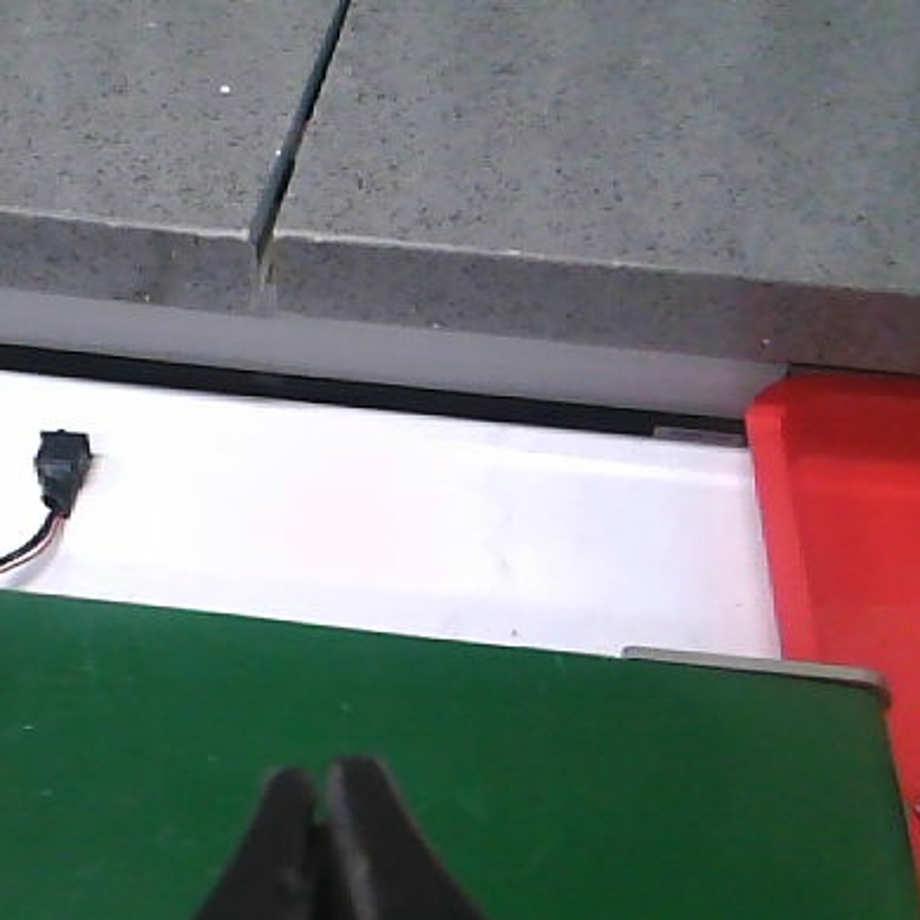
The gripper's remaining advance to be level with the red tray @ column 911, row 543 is 35.4 cm.
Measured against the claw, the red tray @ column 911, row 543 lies right.
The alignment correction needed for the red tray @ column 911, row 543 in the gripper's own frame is 24.0 cm right and 10.0 cm down.
